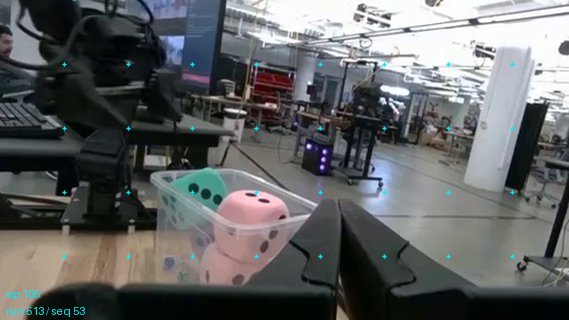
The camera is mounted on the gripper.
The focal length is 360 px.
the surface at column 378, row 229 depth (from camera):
0.08 metres.
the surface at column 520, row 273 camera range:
2.91 metres.
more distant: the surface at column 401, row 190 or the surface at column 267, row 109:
The surface at column 267, row 109.
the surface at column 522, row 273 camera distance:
2.91 metres.
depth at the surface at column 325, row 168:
5.03 metres.
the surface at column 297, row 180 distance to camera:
4.55 metres.
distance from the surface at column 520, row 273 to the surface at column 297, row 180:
2.55 metres.
